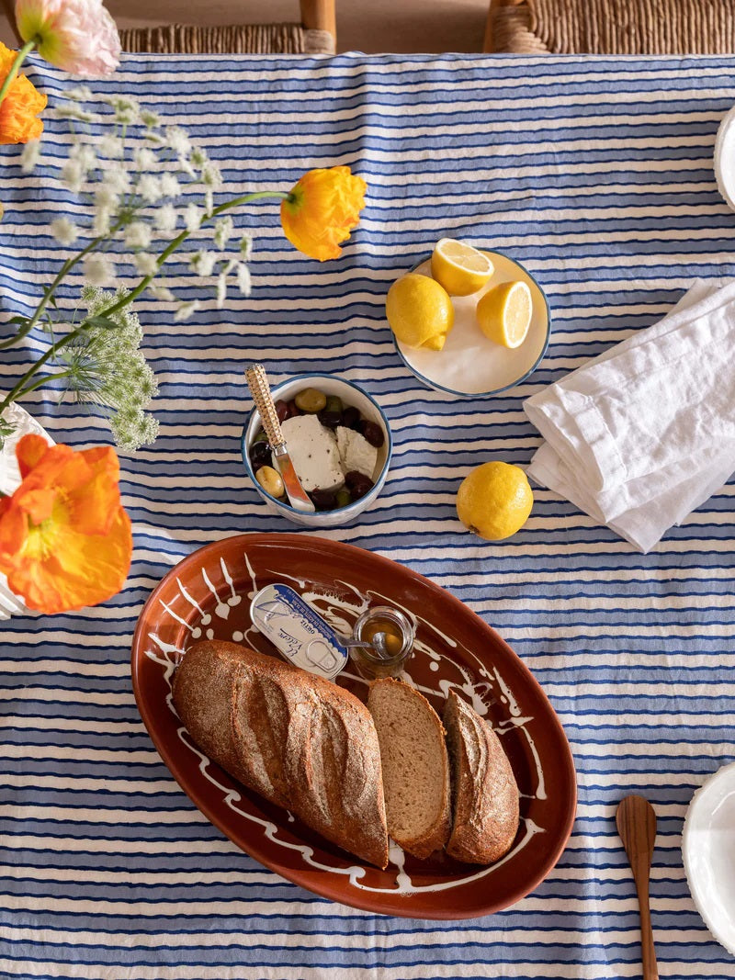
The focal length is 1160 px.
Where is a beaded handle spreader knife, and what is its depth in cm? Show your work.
Position in the image: (277, 438)
Opposite edges: (251, 366), (304, 512)
Span in pixels = sqrt((304 - 251)^2 + (512 - 366)^2) = 155 px
Real span: about 13.0 cm
Distance = focal length * real span / span in pixels = 1160 * 13.0 / 155 = 97.3 cm
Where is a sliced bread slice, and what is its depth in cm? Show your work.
Position in the image: (411, 765)
Opposite edges: (397, 681), (426, 856)
Span in pixels = sqrt((426 - 397)^2 + (856 - 681)^2) = 177 px
Real span: about 14.5 cm
Distance = focal length * real span / span in pixels = 1160 * 14.5 / 177 = 95.0 cm
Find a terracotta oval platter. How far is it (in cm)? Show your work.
Position in the image: (434, 674)
Opposite edges: (166, 576), (555, 862)
Span in pixels = sqrt((555 - 166)^2 + (862 - 576)^2) = 483 px
Real span: about 40.6 cm
Distance = focal length * real span / span in pixels = 1160 * 40.6 / 483 = 97.5 cm
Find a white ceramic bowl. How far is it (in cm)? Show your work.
Position in the image: (348, 398)
Opposite edges: (322, 525), (326, 375)
Span in pixels = sqrt((326 - 322)^2 + (525 - 375)^2) = 150 px
Real span: about 13.0 cm
Distance = focal length * real span / span in pixels = 1160 * 13.0 / 150 = 100.5 cm
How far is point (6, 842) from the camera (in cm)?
97.3
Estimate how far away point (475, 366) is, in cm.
104.2
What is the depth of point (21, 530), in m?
0.642
